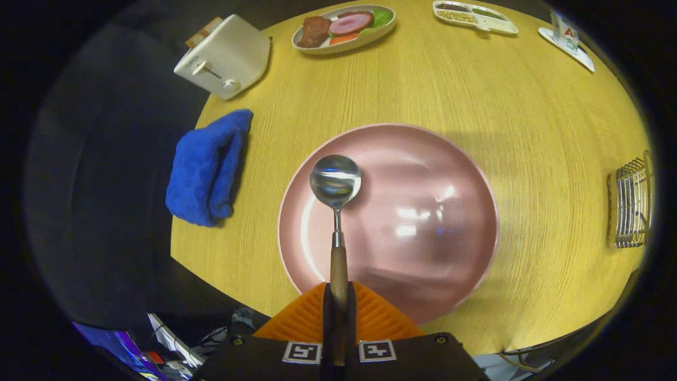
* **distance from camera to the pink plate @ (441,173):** 17.9 cm
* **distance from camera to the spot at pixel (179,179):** 28.8 cm
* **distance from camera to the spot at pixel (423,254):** 17.5 cm
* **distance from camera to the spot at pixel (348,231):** 21.0 cm
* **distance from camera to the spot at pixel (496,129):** 17.3 cm
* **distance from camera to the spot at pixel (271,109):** 31.3 cm
